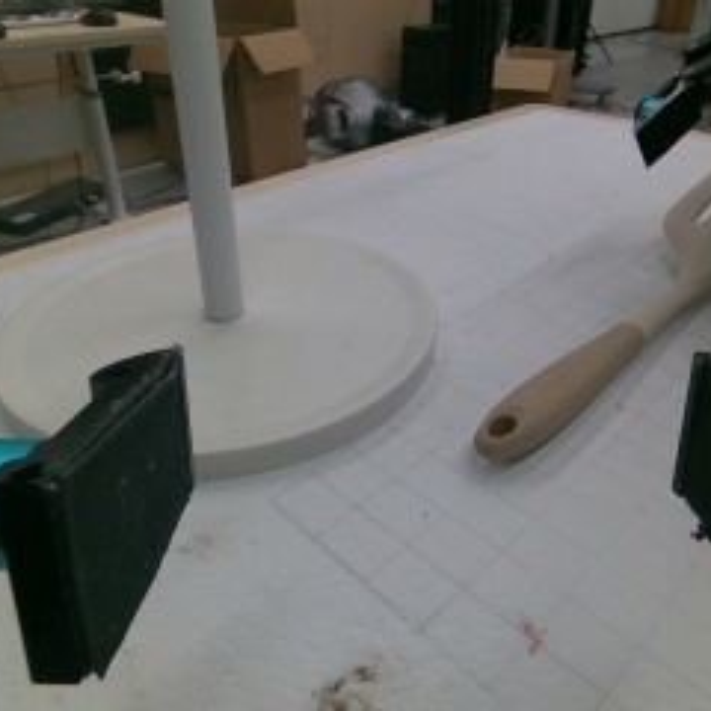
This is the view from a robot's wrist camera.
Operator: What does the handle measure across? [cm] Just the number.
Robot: 2
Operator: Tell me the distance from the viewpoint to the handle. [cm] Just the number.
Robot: 25
